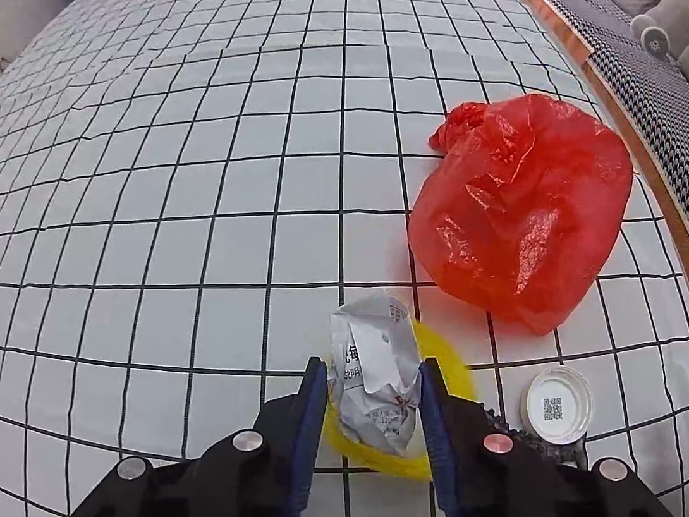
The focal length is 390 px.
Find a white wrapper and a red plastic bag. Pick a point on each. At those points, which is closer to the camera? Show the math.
White wrapper: pixel (373, 377), depth ≈ 11.2 cm
Red plastic bag: pixel (514, 226), depth ≈ 14.8 cm
Depths: 11.2 < 14.8
Closer: white wrapper
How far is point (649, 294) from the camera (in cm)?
20.9
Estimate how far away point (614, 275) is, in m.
0.215
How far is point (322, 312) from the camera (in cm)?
19.6
